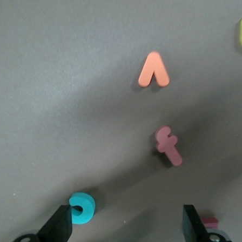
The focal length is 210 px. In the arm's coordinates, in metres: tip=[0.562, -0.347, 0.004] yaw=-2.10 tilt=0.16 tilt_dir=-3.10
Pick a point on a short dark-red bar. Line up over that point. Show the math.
Short dark-red bar: at (209, 221)
Going straight down, the gripper lands at: (126, 203)
Error right in the picture ≈ 0.071 m
Error up in the picture ≈ -0.021 m
Picture right, in the arm's axes = (cos(yaw), sin(yaw)) = (cos(-2.10), sin(-2.10)) = (-0.505, -0.863)
Picture up, in the arm's axes = (-sin(yaw), cos(yaw)) = (0.863, -0.505)
Move = error right × picture right + error up × picture up = 0.071 × (-0.505, -0.863) + (-0.021) × (0.863, -0.505) = (-0.054, -0.051) m
New position = tip + move = (0.562, -0.347) + (-0.054, -0.051) = (0.508, -0.398) m
Distance to move = √((-0.054)² + (-0.051)²) = 0.074 m
Already lined up (within 0.02 m)? 0.074 ≥ 0.02, so no
